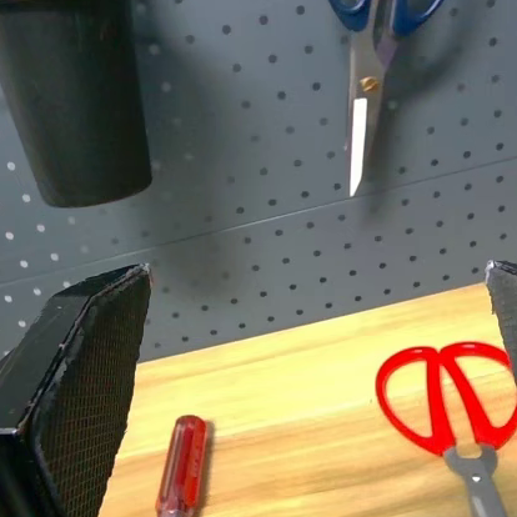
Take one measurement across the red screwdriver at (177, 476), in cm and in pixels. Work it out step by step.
Actual size ≈ 2.2 cm
Opposite edges: (164, 473), (200, 482)
Size in pixels = √((200 - 164)² + (482 - 473)²) = 37 px
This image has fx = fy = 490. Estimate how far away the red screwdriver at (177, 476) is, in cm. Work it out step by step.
Distance = focal length · actual size / size in pixels = 490 · 2.2 / 37 = 29.1 cm
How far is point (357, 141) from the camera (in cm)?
30.6
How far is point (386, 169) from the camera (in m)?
0.356
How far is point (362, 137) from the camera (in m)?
0.305
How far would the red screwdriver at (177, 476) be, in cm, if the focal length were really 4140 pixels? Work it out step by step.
Distance = focal length · actual size / size in pixels = 4140 · 2.2 / 37 = 246.2 cm
